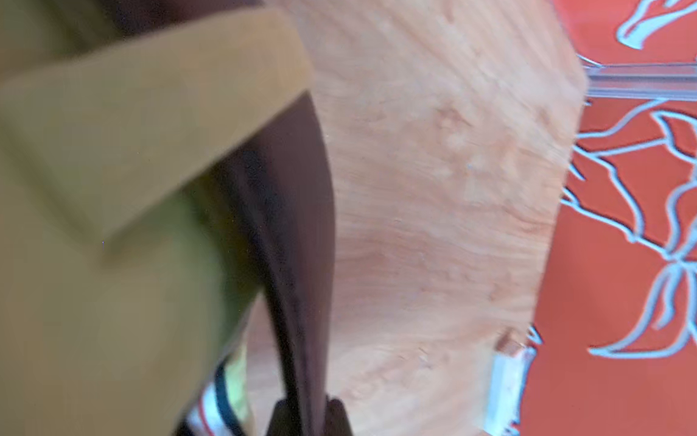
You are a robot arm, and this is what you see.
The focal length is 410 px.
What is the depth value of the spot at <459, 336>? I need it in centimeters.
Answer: 40.8
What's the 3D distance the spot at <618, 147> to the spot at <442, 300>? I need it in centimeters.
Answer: 43.7
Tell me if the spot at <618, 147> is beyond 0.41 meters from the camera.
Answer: Yes
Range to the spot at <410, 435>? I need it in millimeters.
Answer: 366
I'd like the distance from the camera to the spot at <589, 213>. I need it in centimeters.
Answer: 64.4
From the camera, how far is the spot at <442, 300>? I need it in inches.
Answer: 14.3
